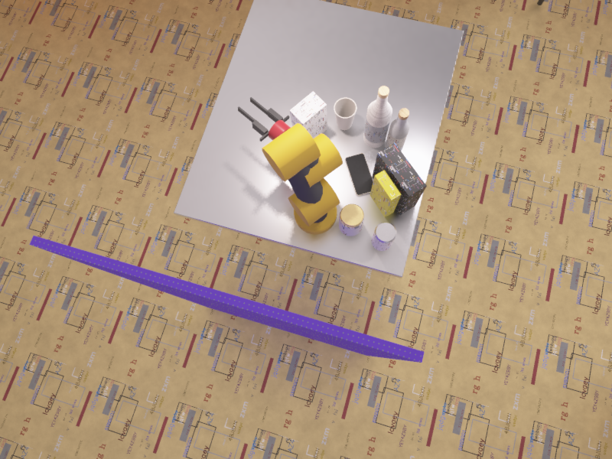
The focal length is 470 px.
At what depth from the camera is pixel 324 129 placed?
1615 mm

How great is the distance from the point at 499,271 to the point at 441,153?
26.18 inches

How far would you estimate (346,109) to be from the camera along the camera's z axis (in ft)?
5.226

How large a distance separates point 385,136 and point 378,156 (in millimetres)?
193

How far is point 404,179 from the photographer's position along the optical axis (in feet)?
4.473

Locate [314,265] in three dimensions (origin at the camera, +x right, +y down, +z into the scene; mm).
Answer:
(44, 180, 2332)

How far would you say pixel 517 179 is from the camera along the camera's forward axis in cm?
238.8

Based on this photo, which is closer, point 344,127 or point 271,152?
point 271,152

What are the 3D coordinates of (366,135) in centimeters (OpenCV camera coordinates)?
(20.0, -31.1, 154.5)

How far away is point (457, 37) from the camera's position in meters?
1.692

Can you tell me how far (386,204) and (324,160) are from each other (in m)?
0.273

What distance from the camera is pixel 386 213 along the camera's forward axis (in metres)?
1.490

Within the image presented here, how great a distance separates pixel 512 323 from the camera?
2213 mm

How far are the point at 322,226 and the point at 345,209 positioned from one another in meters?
0.115

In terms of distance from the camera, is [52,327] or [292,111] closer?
[292,111]

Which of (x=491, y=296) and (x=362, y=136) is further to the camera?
(x=491, y=296)

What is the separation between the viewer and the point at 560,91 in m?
2.497
